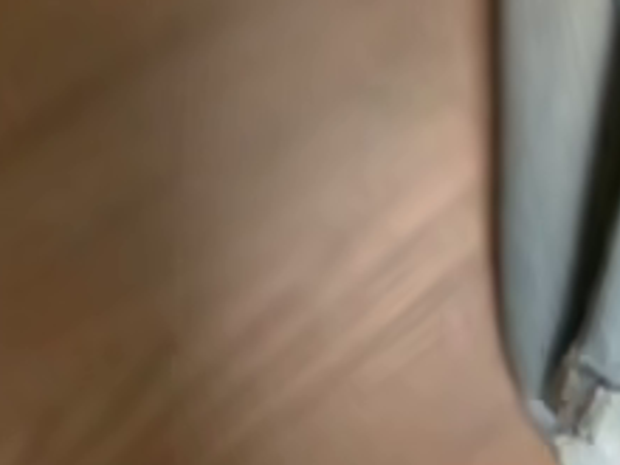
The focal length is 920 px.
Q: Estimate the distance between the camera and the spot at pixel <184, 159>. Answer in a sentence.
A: The camera sees the spot at pixel <184, 159> at a depth of 279 millimeters.
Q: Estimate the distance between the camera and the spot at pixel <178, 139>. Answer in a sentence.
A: The camera sees the spot at pixel <178, 139> at a depth of 275 millimeters.
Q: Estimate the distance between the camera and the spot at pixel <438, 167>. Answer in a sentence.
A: The camera sees the spot at pixel <438, 167> at a depth of 293 millimeters.
